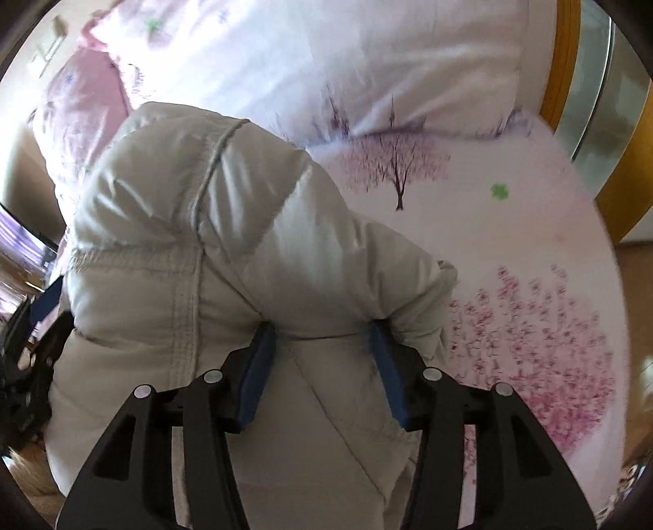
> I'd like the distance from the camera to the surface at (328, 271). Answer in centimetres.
Roughly 9.7 centimetres.
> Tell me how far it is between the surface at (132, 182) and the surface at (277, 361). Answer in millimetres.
Roughly 110 millimetres.
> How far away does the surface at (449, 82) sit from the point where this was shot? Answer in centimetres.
Roughly 16.6 centimetres.
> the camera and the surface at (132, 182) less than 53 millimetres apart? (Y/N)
N.
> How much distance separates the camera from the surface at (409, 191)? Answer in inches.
Roughly 9.0 inches.
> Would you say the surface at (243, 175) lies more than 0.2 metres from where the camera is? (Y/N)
N.
